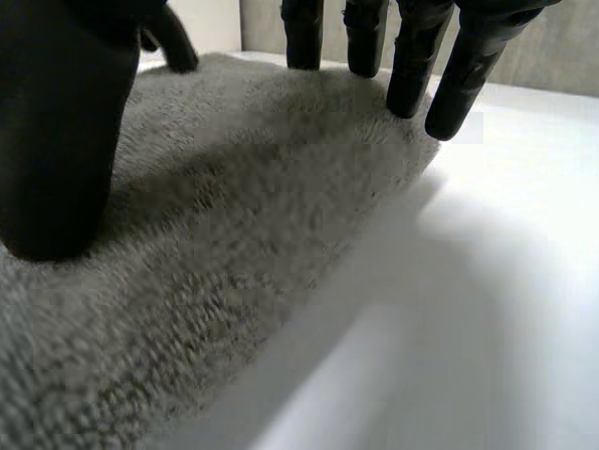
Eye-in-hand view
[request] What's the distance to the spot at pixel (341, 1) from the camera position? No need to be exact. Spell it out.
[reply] Seventy centimetres
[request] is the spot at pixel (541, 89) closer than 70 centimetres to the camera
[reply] Yep
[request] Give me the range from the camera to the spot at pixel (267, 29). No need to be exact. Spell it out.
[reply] Eighty-four centimetres
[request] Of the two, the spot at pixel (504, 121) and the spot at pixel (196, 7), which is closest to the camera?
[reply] The spot at pixel (504, 121)
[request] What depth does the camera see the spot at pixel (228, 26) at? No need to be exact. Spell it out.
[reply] Eighty-four centimetres
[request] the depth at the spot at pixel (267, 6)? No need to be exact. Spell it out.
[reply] Eighty-one centimetres
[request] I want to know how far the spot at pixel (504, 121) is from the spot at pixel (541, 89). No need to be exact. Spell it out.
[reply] Eighteen centimetres
